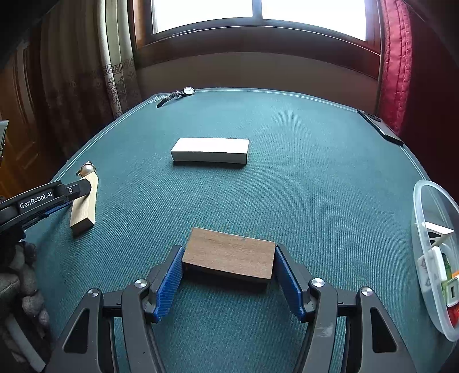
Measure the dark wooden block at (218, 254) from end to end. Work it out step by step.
Physical size ~ 5.8 cm
Endpoints: (185, 248), (273, 266)
Size in pixels = sqrt((273 - 185)**2 + (266 - 248)**2) = 90 px
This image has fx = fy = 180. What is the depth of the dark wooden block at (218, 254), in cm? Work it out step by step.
Distance from the camera = focal length * physical size / size in pixels = 180 * 5.8 / 90 = 11.6 cm
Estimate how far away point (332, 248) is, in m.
0.12
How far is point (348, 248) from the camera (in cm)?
12.2
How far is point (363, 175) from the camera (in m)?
0.18
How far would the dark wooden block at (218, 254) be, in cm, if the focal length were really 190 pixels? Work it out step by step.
Distance from the camera = focal length * physical size / size in pixels = 190 * 5.8 / 90 = 12.2 cm
